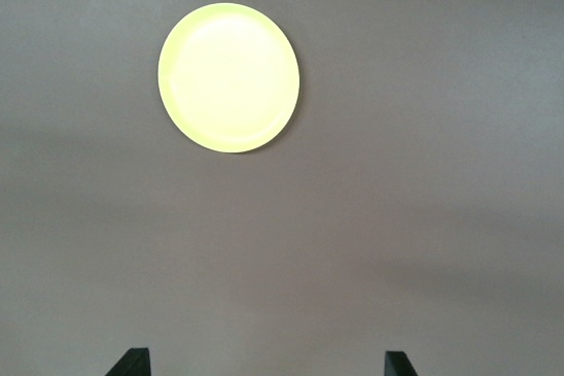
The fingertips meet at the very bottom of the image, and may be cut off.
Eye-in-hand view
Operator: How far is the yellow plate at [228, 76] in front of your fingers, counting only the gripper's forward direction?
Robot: around 389 mm
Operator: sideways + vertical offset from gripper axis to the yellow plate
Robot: left by 77 mm, up by 200 mm
